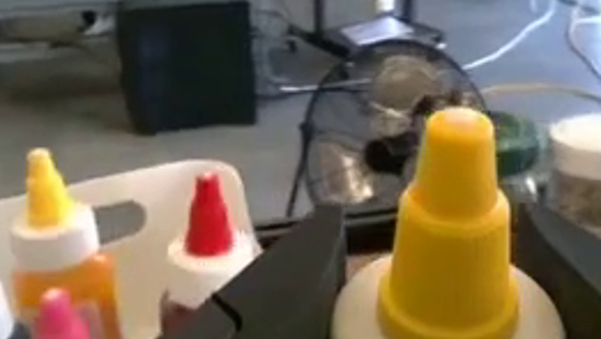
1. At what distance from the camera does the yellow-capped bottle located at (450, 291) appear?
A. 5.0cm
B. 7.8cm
B
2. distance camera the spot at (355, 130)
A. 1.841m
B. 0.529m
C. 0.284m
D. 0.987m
A
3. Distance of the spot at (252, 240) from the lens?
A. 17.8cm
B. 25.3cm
B
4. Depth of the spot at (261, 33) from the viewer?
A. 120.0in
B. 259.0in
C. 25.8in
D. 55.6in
A
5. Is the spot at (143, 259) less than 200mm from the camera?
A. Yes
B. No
B
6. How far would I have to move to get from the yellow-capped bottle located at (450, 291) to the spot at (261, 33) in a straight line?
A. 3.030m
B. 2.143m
A
